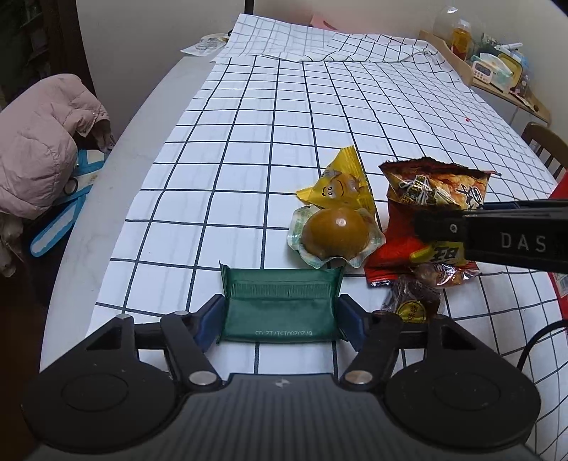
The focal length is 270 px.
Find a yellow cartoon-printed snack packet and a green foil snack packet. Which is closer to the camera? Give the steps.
Yellow cartoon-printed snack packet: at (344, 184), depth: about 19.6 cm
Green foil snack packet: at (271, 304), depth: about 14.7 cm
Compare the depths: 14.7 < 19.6
Answer: green foil snack packet
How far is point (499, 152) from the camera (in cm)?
33.0
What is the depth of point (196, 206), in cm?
21.4
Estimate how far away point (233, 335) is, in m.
0.14
